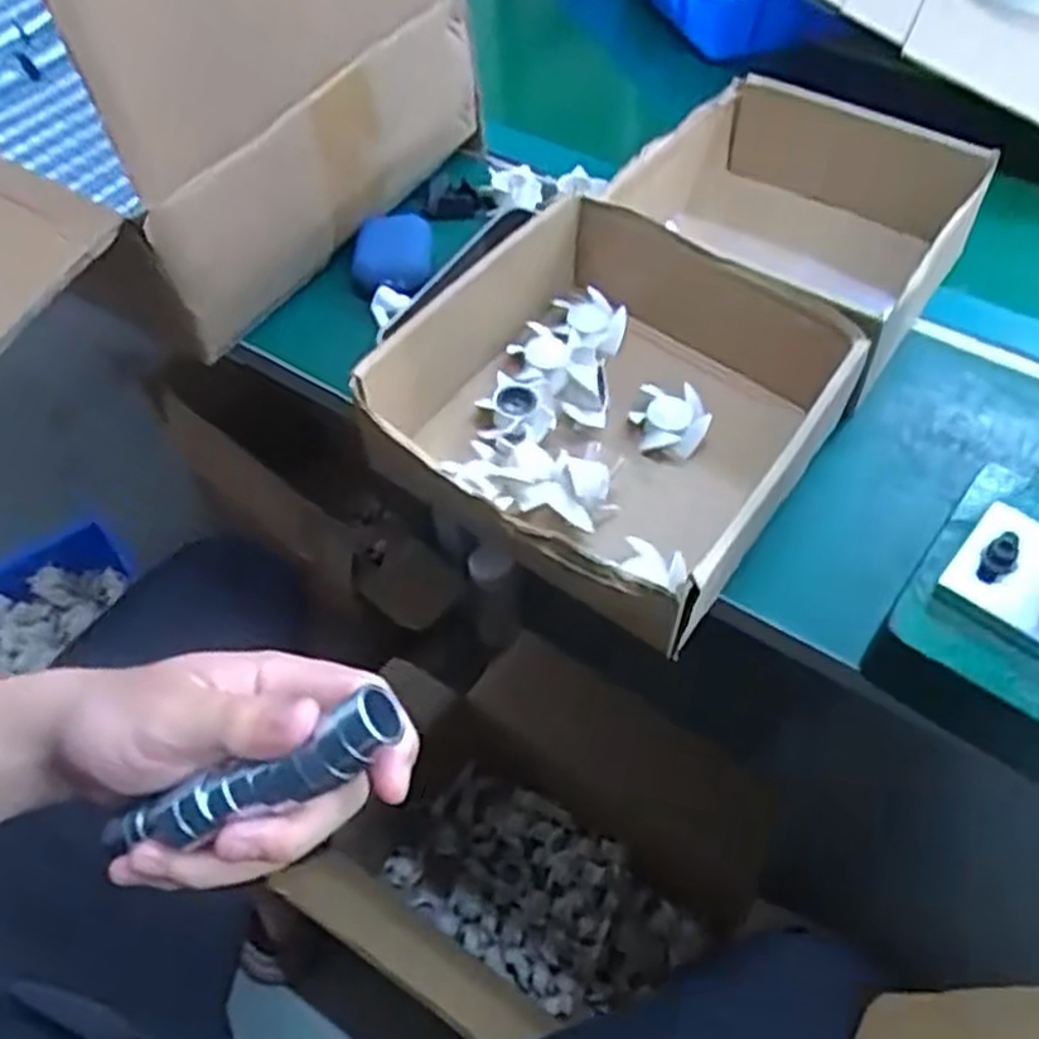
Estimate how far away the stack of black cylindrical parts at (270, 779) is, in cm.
32.2
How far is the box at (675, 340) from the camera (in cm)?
47.1
